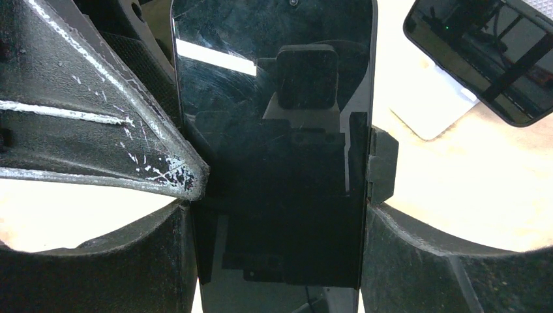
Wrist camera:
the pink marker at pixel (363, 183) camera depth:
Not in this picture.
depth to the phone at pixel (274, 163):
0.109 metres.
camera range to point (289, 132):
0.106 metres.
